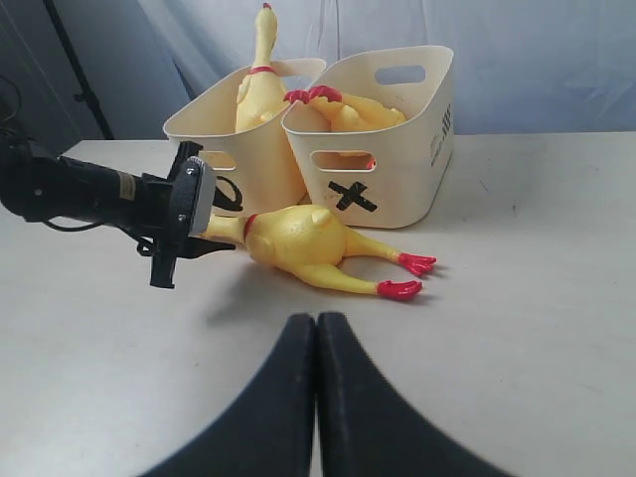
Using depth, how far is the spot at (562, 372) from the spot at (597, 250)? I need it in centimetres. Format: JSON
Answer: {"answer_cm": 15.7}
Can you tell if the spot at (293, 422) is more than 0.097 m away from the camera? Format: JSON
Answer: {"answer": false}
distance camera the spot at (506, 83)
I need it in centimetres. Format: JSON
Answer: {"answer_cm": 81.7}
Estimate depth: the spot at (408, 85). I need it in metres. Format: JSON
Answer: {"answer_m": 0.721}
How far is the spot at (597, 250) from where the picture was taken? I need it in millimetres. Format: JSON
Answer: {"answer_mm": 500}
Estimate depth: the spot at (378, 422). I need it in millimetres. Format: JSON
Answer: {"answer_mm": 72}
